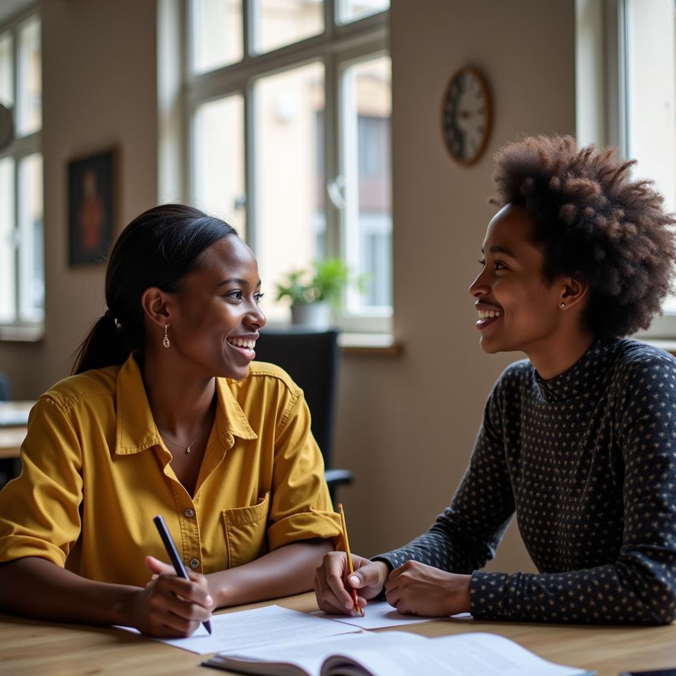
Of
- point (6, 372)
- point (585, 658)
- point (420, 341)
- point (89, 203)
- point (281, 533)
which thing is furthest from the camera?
point (6, 372)

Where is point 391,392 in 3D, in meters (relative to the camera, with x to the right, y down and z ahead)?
(0.19, 0.19, 3.59)

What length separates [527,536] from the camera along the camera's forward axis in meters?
1.72

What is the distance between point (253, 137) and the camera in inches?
183

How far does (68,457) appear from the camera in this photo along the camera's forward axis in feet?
5.19

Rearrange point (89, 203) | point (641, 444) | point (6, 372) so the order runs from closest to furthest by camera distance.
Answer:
point (641, 444) < point (89, 203) < point (6, 372)

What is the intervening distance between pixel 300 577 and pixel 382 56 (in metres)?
2.74

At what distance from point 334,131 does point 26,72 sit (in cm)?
400

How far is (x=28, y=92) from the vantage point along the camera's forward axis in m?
7.31

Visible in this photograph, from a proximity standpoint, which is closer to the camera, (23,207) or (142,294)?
(142,294)

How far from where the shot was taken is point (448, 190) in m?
3.31

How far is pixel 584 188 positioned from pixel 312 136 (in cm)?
311

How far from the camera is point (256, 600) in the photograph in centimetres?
154

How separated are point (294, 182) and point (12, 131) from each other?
1262 millimetres

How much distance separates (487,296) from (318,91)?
2977 millimetres

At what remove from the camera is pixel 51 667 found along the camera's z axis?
119 centimetres

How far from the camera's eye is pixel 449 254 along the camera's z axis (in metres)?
3.30

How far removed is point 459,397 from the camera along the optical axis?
3.27m

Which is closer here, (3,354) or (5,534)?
(5,534)

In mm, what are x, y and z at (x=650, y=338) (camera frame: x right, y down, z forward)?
(865, 1, 2843)

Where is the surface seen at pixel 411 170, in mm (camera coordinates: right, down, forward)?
(250, -566, 3472)

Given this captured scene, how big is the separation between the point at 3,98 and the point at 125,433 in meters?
6.83

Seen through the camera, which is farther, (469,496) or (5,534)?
(469,496)
